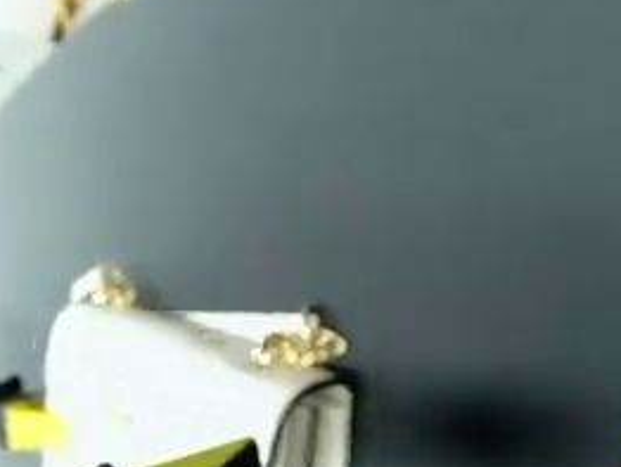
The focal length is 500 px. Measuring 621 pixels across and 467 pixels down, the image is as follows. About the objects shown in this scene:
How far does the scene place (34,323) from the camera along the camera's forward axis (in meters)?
0.477

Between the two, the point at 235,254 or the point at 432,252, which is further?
the point at 235,254

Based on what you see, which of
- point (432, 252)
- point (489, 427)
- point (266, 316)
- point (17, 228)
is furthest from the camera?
point (17, 228)

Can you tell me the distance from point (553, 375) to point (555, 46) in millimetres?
126

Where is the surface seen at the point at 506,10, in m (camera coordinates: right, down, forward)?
(0.077, -0.095, 0.186)

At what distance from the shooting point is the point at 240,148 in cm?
27.8

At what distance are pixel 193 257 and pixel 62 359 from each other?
10.7 centimetres

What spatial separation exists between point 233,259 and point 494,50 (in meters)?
0.165

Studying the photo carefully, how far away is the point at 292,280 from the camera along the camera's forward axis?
0.237 m

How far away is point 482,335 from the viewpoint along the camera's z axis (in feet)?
0.568

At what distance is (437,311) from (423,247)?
0.026m

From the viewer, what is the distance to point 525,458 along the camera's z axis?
0.155 m

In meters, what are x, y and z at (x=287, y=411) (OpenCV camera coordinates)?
(-0.010, 0.063, 0.173)

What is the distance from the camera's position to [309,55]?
25.6cm

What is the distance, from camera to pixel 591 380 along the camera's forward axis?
145mm

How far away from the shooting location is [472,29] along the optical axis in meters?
0.195

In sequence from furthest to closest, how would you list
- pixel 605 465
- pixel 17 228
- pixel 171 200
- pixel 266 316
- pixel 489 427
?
pixel 17 228
pixel 171 200
pixel 266 316
pixel 489 427
pixel 605 465

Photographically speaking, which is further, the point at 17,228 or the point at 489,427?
the point at 17,228

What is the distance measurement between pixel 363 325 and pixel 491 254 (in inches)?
2.47

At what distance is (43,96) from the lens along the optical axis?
0.574m

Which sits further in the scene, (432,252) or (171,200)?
(171,200)

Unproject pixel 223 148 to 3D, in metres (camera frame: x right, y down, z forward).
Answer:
(-0.051, -0.049, 0.288)

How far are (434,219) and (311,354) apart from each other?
0.074m
